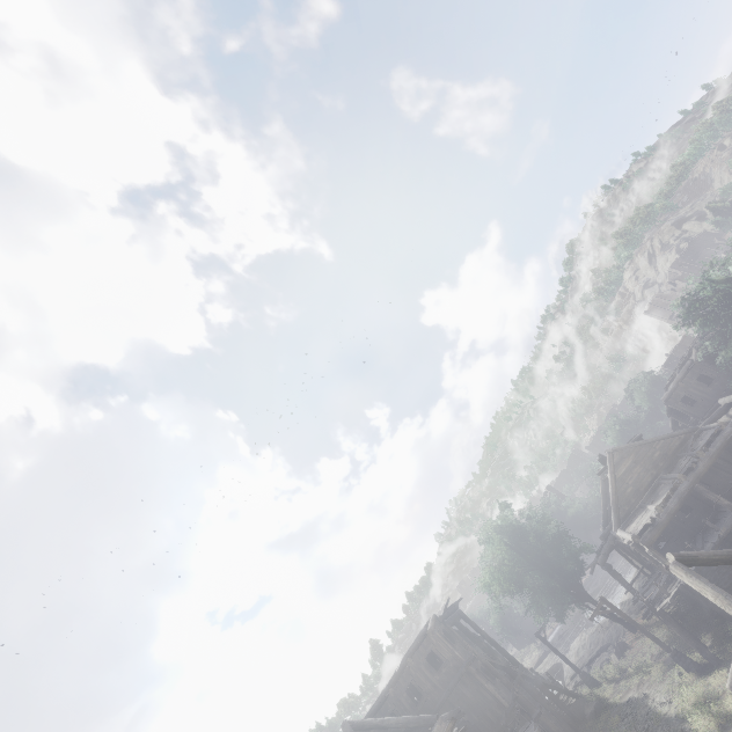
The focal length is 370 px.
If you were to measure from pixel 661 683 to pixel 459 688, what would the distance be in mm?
11037

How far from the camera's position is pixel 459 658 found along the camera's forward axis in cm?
2264

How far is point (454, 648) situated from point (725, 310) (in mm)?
30614

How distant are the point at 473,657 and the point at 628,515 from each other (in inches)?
527

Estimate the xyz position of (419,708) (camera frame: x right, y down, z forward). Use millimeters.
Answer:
(3307, 20851, 22554)

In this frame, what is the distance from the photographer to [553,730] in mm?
21240

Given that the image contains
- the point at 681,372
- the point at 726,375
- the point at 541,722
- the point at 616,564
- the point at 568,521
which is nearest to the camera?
the point at 541,722

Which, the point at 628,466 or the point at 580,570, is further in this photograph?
the point at 580,570

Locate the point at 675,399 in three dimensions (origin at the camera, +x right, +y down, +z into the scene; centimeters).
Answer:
(2667, 286, 3191)

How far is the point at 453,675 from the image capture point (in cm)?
2248

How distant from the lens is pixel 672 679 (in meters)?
20.3

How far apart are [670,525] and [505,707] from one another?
14.5m

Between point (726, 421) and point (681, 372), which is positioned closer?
point (726, 421)

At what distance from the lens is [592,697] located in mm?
25263

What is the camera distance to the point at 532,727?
18.1 m

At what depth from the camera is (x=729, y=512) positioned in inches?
803

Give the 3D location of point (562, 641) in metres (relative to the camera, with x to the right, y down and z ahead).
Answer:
(29.65, 41.49, 55.87)

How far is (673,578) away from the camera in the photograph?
21400 millimetres

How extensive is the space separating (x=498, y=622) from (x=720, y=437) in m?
60.1

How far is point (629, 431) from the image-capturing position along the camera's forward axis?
6689 centimetres

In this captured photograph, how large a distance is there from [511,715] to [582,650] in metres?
23.9

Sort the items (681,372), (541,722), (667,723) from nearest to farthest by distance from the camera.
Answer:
(667,723) < (541,722) < (681,372)

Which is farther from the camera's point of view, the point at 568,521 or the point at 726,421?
the point at 568,521
